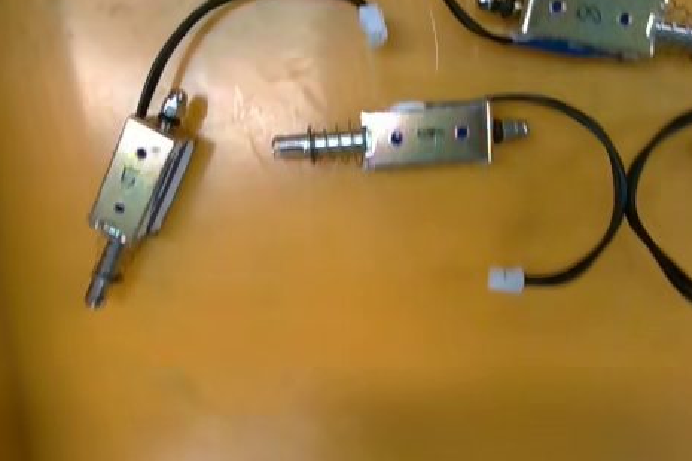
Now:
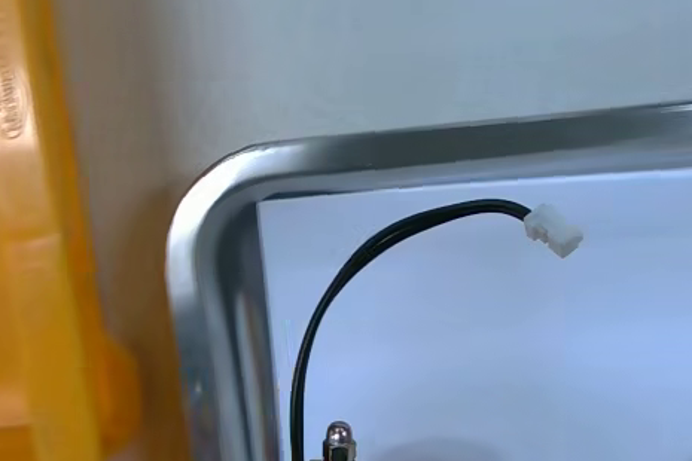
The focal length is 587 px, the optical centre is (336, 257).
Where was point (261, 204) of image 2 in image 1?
out of view
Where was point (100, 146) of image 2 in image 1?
out of view
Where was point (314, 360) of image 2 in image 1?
out of view
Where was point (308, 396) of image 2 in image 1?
out of view
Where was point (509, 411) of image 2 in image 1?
out of view
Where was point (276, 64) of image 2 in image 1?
out of view
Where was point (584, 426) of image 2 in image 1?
out of view
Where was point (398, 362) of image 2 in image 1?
out of view
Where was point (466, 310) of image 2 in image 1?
out of view
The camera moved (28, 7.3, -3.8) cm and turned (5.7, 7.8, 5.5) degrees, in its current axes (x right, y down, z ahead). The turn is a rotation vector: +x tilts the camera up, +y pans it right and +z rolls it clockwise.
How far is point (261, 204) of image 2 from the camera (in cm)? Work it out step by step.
In image 1: out of view, so can't triangulate
Depth ≈ 20.4 cm
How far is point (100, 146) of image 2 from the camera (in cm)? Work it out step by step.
In image 1: out of view, so can't triangulate
Depth ≈ 20.8 cm
